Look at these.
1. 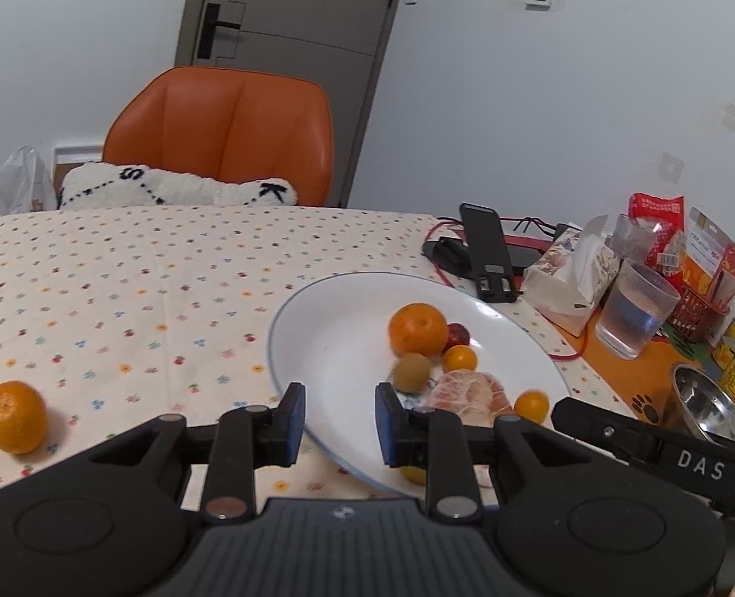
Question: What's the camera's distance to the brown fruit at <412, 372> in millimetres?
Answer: Roughly 249 mm

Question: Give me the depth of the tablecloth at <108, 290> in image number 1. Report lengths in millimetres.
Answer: Roughly 268 mm

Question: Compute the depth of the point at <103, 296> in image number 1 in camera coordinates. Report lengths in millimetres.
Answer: Roughly 259 mm

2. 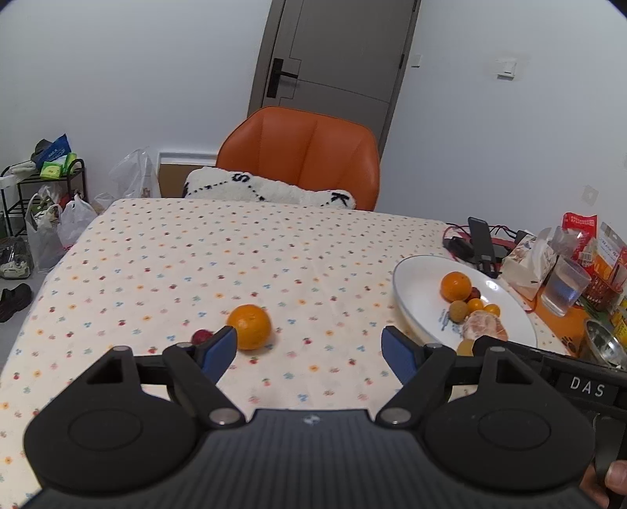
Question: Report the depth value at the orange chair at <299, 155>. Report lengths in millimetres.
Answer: Roughly 830 mm

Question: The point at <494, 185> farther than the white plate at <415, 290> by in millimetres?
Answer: Roughly 633 mm

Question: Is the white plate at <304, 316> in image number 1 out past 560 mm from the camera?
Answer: No

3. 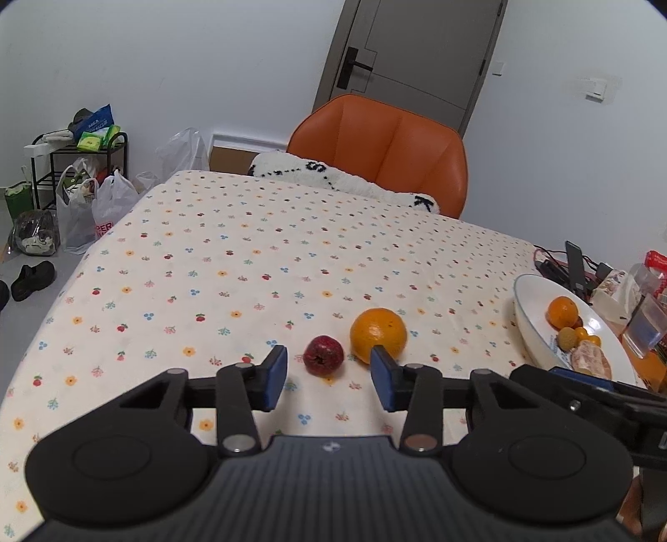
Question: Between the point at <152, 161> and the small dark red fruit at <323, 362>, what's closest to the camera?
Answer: The small dark red fruit at <323, 362>

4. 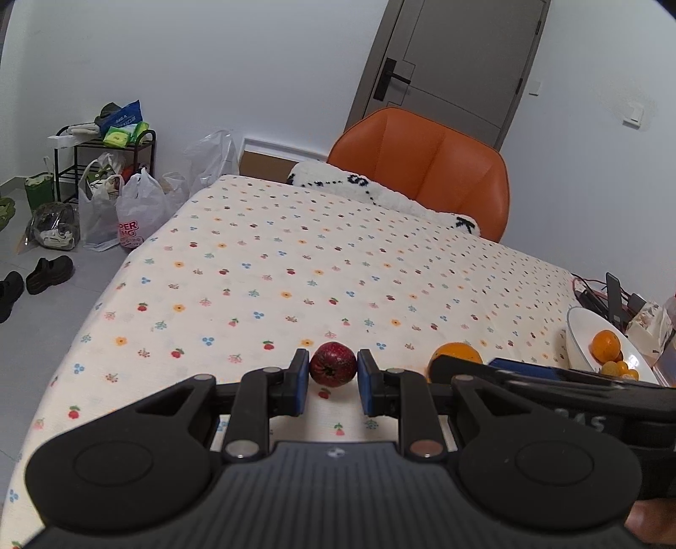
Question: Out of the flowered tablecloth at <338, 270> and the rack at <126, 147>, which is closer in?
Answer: The flowered tablecloth

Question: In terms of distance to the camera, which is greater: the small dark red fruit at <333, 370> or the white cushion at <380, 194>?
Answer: The white cushion

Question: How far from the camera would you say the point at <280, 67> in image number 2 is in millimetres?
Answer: Roughly 1348 mm

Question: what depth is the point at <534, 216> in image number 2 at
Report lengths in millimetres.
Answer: Roughly 813 mm

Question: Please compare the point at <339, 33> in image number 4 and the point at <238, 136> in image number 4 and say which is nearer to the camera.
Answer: The point at <339, 33> in image number 4

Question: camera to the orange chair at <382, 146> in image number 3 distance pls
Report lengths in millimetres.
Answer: Roughly 777 mm

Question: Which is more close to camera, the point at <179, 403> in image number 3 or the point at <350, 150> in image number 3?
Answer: The point at <179, 403> in image number 3

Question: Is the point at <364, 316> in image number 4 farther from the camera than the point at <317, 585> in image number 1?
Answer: Yes

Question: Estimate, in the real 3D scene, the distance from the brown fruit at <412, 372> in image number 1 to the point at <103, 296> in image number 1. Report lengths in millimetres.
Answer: Roughly 240 mm

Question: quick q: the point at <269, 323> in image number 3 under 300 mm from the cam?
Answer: Yes

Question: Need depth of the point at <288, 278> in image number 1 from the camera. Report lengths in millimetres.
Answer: Roughly 346 mm

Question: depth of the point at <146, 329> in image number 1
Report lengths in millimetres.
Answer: Roughly 245 mm

